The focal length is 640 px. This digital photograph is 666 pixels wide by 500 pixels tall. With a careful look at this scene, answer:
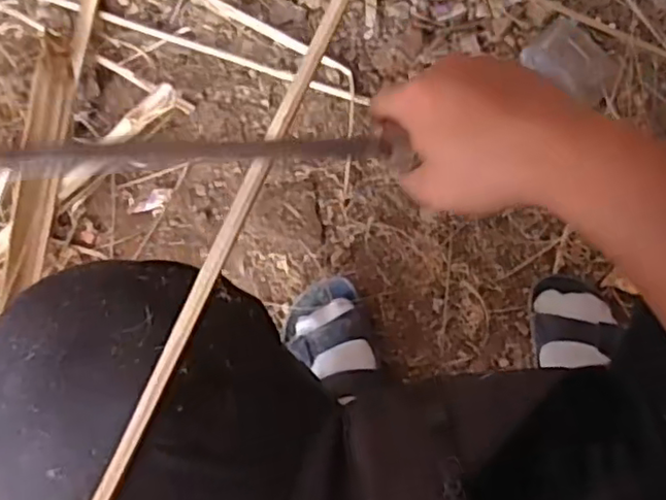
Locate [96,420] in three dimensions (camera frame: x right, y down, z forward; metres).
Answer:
(-0.123, 0.089, 0.379)

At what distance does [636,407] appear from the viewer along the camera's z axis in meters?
0.35

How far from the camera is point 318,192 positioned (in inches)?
32.84

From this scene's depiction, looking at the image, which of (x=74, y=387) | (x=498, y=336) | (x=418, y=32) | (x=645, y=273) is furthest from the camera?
(x=418, y=32)

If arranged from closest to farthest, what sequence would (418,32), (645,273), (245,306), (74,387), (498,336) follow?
(645,273) < (74,387) < (245,306) < (498,336) < (418,32)

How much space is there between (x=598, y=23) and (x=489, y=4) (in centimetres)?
15.3

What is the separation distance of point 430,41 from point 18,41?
0.57 meters

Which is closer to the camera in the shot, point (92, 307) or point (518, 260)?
point (92, 307)

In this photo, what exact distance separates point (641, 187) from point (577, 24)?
0.63 meters

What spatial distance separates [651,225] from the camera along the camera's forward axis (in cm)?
28.2

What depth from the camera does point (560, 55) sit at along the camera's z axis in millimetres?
782

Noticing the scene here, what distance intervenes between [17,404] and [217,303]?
0.11 m

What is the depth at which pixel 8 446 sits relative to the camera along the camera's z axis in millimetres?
379

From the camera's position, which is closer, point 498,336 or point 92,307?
point 92,307

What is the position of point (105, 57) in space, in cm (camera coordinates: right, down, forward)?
(-31.4, -27.4, 95.0)

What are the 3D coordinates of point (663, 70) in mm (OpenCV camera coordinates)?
(440, -239, 780)

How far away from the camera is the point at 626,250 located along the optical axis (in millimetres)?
294

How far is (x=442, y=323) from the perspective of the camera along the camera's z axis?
2.564 feet

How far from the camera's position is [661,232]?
0.28 metres

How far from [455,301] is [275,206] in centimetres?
25.6

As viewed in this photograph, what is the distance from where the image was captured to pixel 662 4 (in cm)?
81.1

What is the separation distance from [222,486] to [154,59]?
70.6 cm

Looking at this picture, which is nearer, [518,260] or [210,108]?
[518,260]
